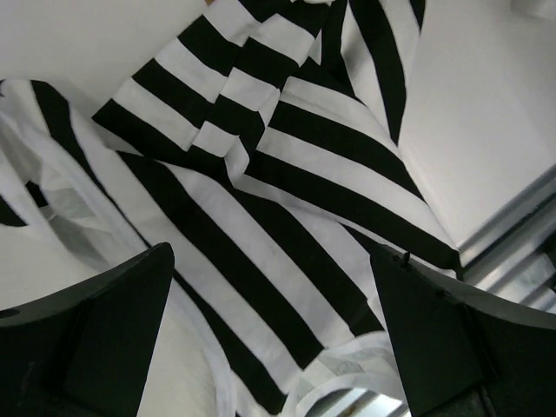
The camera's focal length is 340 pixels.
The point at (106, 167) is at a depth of 197 millimeters.
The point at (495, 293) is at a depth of 286 millimeters.
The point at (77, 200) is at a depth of 207 millimeters.
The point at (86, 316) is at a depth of 83 millimeters.
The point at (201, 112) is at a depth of 214 millimeters.
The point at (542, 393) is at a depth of 60 millimeters.
